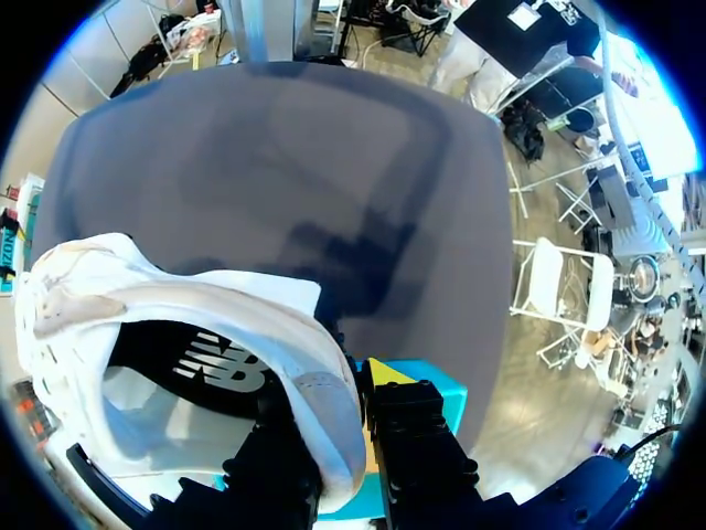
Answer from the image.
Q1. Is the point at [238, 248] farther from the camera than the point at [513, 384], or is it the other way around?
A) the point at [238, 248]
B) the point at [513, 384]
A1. B) the point at [513, 384]

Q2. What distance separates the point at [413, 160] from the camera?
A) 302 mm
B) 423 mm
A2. B) 423 mm

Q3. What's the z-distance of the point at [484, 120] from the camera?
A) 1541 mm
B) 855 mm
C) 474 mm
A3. C) 474 mm

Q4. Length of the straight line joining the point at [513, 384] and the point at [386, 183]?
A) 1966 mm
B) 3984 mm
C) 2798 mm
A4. A) 1966 mm

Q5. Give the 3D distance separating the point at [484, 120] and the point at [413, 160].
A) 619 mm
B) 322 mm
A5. B) 322 mm

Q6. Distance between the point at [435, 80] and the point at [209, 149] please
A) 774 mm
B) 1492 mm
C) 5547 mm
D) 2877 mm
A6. B) 1492 mm

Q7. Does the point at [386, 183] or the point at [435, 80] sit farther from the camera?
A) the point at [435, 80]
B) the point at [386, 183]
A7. A) the point at [435, 80]

